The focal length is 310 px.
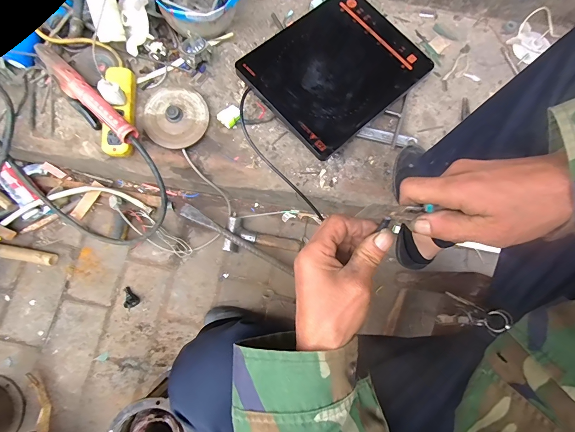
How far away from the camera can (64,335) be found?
76.6cm

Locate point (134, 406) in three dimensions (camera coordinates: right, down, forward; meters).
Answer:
(-0.278, 0.345, 0.562)

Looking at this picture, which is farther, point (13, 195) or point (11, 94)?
point (13, 195)

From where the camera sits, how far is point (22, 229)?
798mm

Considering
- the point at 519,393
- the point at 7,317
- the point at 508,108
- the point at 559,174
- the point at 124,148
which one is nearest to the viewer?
the point at 559,174

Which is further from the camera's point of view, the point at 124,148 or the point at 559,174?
the point at 124,148

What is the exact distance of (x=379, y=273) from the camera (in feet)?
2.72

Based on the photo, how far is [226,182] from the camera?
74.4 centimetres

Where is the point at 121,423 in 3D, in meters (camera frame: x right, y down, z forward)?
(-0.296, 0.372, 0.554)

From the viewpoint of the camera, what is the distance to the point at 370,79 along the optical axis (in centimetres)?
66.9

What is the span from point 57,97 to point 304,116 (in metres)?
0.56

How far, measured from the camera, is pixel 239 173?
718mm

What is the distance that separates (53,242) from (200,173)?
0.44 m

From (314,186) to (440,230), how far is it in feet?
1.49

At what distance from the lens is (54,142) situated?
0.71 meters

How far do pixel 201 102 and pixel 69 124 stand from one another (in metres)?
0.30

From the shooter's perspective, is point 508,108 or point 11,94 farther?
point 11,94

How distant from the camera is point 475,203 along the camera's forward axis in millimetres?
241

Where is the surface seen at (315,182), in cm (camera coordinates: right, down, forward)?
(6.3, -7.6, 70.6)

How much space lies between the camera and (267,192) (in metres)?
0.74

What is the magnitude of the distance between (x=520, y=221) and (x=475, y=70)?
0.70m

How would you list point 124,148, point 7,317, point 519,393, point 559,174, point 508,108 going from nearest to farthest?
point 559,174 < point 519,393 < point 508,108 < point 124,148 < point 7,317

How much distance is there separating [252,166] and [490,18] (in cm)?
71.6
